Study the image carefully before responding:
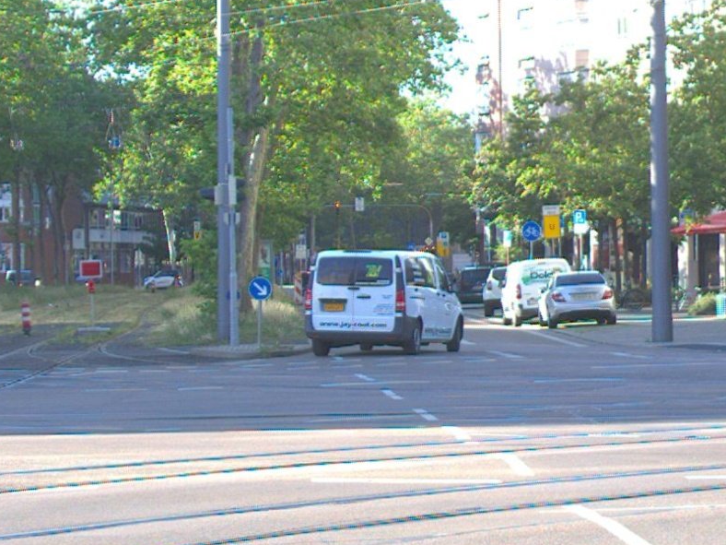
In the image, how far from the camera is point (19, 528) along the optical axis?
19.4 m

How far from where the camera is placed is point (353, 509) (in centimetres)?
2066

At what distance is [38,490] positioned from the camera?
75.2 feet

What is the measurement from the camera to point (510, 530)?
18844 millimetres

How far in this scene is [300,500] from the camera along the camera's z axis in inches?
848

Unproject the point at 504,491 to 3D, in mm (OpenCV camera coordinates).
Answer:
(993, 1532, 22143)

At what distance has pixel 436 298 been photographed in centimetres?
5508

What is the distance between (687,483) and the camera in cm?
2253

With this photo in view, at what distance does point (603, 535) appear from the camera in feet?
59.9

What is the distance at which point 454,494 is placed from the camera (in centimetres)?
2166

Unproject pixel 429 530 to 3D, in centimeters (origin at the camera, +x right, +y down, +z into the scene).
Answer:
(40, 153, 1891)

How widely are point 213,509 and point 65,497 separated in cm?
109

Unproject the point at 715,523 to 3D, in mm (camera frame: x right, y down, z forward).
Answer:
(2122, 1500, 18910)
